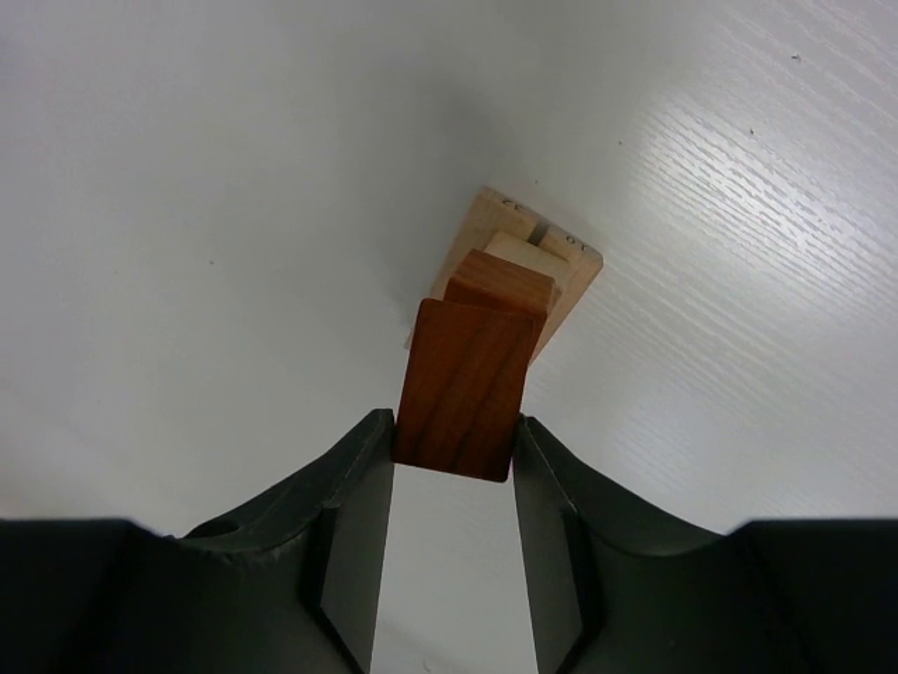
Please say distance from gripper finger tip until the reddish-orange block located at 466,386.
approximately 0.017 meters
